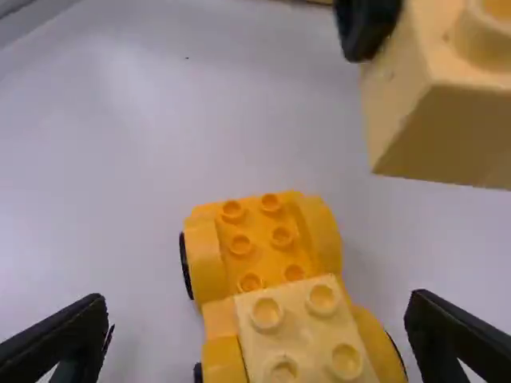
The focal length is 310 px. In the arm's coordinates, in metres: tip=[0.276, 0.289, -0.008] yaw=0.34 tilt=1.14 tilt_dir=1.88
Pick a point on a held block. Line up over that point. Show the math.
Held block: pixel (446, 127)
Where the gripper would land: (258, 309)
Offset right in the picture: about 0.022 m
Offset up in the picture: about 0.001 m
Picture right, in the arm's axes = (cos(yaw), sin(yaw)) = (cos(0.34), sin(0.34)) = (0.943, 0.333)
Picture up, in the arm's axes = (-sin(yaw), cos(yaw)) = (-0.333, 0.943)
Move = offset right * picture right + offset up * picture up = 0.022 * (0.943, 0.333) + 0.001 * (-0.333, 0.943) = (0.020, 0.008) m
Target = tip + move = (0.276, 0.289) + (0.020, 0.008) = (0.296, 0.297) m
Distance to move = sqrt(0.020^2 + 0.008^2) = 0.022 m
Lined up already (within 0.02 m)? 0.022 >= 0.02, so no
